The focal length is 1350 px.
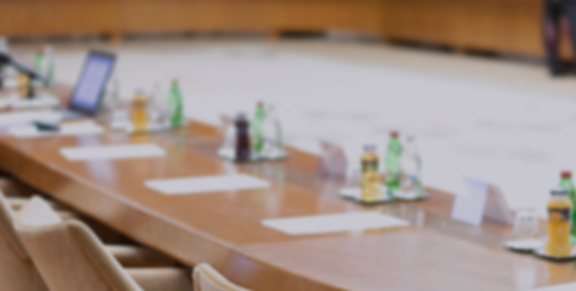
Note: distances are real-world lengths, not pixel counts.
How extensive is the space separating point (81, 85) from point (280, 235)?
2.69m

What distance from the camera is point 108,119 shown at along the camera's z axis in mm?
5401

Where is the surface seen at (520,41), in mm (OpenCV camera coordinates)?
(2191, -983, 12668)

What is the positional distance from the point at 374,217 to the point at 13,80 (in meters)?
3.71

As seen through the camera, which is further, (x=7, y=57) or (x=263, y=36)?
(x=263, y=36)

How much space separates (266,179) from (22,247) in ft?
2.95

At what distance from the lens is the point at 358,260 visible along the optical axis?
116 inches

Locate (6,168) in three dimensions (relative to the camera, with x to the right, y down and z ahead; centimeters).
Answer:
(-97, 8, 478)

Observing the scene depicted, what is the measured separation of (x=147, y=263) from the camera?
3781 millimetres

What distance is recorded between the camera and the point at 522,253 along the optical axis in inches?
119

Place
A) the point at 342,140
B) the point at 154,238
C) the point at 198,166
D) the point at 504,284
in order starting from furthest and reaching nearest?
the point at 342,140 → the point at 198,166 → the point at 154,238 → the point at 504,284

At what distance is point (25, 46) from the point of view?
15337 millimetres

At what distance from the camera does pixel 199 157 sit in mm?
4428

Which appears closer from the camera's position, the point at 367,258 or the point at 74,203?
the point at 367,258

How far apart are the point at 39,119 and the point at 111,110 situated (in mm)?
358

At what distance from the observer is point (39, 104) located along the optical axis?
19.2 ft

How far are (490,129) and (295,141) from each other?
4.42ft

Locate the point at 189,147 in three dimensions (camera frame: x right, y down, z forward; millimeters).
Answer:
(-335, 6, 4677)

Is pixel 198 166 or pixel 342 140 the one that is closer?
pixel 198 166

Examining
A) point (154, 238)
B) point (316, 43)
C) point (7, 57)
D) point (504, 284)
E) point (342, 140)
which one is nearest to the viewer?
point (504, 284)

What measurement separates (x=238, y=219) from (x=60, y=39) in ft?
43.3

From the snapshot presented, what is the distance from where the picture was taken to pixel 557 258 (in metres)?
2.94

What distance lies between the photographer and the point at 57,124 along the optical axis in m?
5.17
